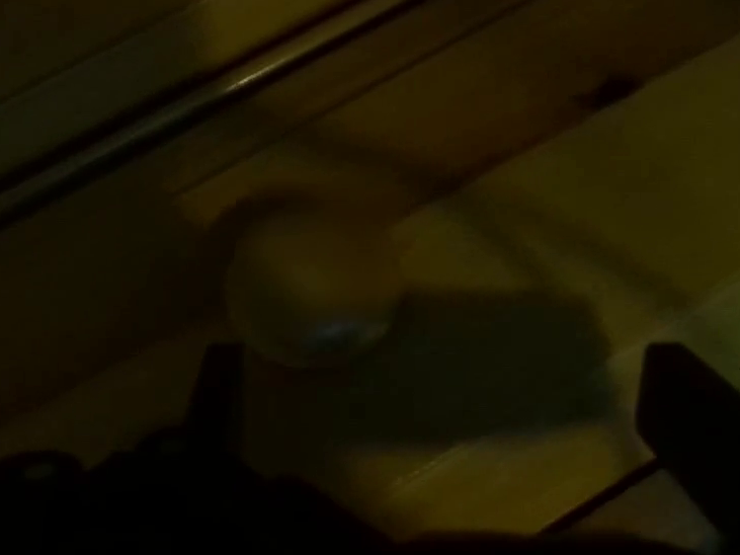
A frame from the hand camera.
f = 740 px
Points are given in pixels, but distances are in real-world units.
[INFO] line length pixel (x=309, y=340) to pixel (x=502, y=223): 6.5 cm
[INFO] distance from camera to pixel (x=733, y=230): 20.5 cm
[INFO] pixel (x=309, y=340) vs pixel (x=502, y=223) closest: Pixel (x=309, y=340)
